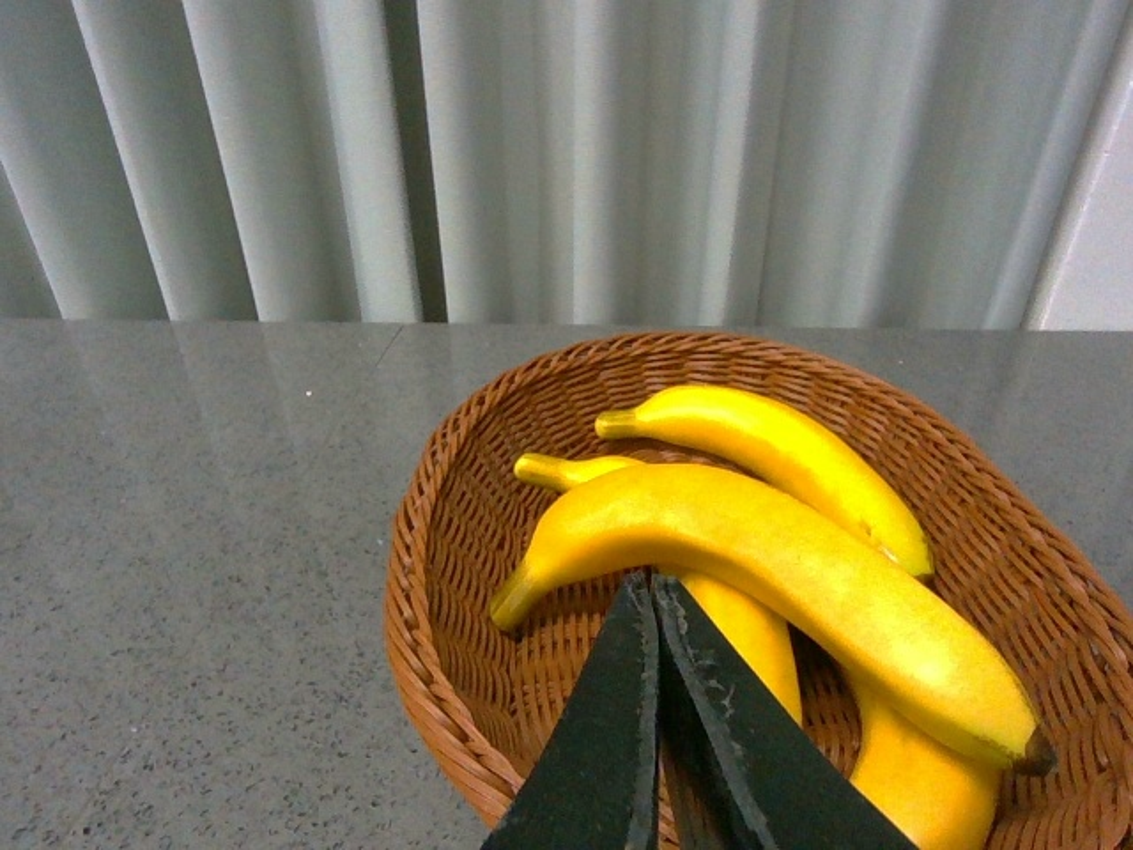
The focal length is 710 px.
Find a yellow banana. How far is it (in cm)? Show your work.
Location: (740, 425)
Opposite edges: (648, 400), (916, 519)
Span in pixels = √((916 − 648)² + (519 − 400)²) = 293 px
True span ≈ 15.5 cm
Distance from the camera = focal length × true span ÷ span in pixels = 710 × 15.5 ÷ 293 = 37.6 cm
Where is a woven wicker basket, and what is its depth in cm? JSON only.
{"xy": [485, 691], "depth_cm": 25.9}
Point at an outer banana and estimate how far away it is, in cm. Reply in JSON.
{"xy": [710, 521], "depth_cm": 26.3}
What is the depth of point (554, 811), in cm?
5.7
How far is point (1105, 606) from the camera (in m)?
0.241
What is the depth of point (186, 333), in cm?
61.4
